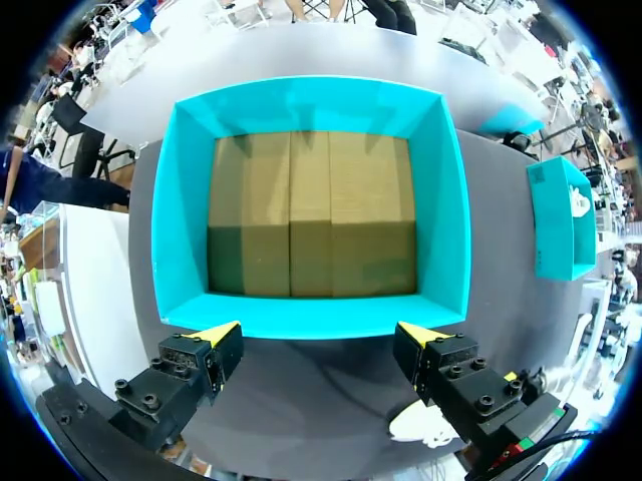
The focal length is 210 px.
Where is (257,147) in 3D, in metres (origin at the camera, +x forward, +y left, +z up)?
(0.330, 0.108, 0.169)

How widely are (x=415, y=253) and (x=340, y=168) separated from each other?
189mm

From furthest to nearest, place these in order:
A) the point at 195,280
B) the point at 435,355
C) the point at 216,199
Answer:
the point at 216,199 → the point at 195,280 → the point at 435,355

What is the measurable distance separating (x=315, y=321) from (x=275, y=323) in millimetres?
46

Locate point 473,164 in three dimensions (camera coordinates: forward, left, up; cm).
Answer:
(34.0, -32.9, 17.2)

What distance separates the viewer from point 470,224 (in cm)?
34.0

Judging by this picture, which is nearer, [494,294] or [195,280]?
[195,280]

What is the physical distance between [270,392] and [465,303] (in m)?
0.37

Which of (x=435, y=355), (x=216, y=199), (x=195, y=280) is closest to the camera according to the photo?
(x=435, y=355)

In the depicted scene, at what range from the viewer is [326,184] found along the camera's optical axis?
0.33 meters

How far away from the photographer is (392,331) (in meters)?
0.20

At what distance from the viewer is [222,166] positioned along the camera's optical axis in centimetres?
33.0

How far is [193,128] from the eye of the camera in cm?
25.0

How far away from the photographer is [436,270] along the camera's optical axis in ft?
0.88

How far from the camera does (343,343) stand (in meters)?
0.34

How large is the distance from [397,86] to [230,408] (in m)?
0.65

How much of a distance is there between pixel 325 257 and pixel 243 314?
152 millimetres

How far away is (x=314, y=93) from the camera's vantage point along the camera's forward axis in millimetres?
233

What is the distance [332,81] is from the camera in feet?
0.68

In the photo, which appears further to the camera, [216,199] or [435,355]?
[216,199]

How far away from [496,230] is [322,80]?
43.8 centimetres

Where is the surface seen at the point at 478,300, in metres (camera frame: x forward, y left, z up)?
(0.342, -0.334, -0.115)
